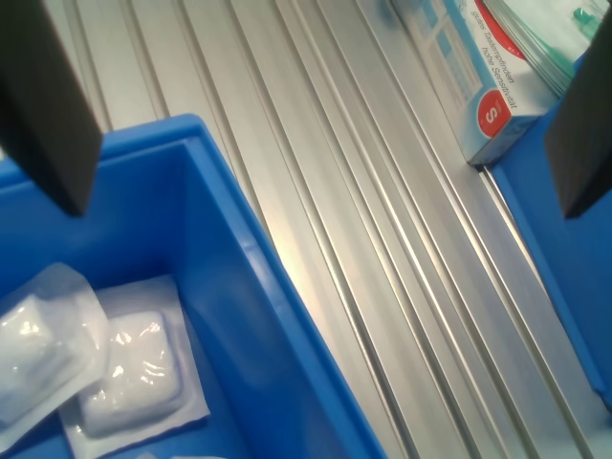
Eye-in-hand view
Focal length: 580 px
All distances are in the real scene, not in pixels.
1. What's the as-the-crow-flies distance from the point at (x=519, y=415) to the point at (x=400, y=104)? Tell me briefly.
About 25.5 centimetres.
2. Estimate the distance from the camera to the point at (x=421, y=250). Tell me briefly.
Roughly 42.3 centimetres from the viewpoint.
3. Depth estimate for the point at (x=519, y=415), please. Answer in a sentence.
Its depth is about 38.5 centimetres.
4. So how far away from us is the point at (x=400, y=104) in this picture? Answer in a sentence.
I'd say 48.8 centimetres.
